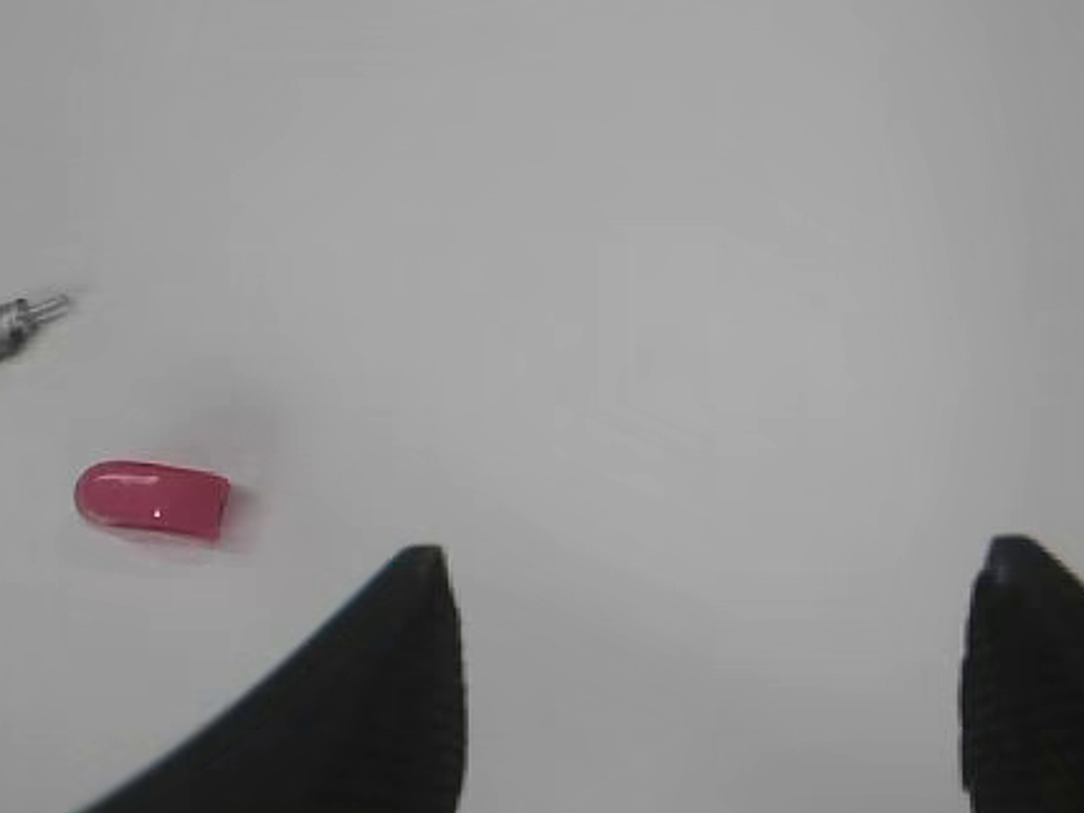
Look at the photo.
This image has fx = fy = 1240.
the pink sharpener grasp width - 1.9 cm.
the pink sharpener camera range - 35.3 cm.
